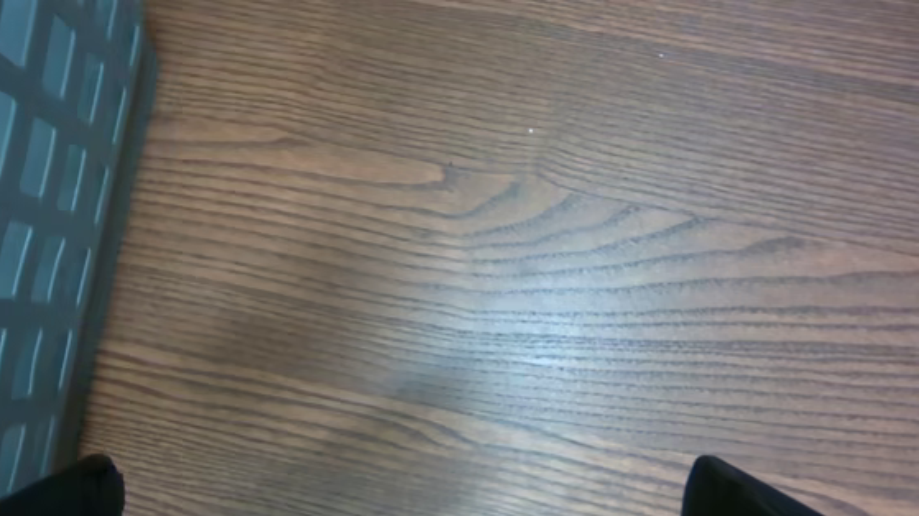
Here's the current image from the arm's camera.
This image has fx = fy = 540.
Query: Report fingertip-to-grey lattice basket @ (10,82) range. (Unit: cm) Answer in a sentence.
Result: The gap between the jaw tips and the grey lattice basket is about 16.9 cm.
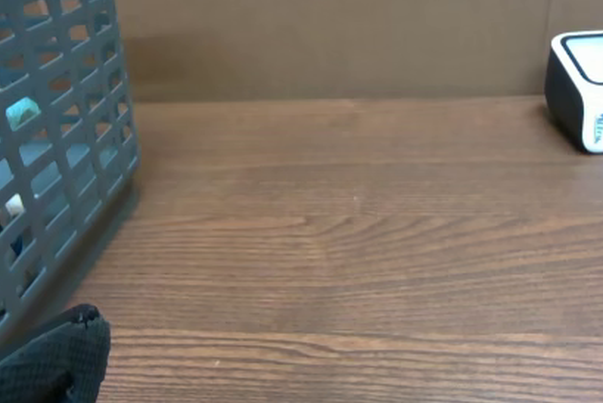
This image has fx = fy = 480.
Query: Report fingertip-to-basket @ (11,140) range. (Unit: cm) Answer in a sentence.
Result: The gap between the jaw tips and the basket is about 25.4 cm.
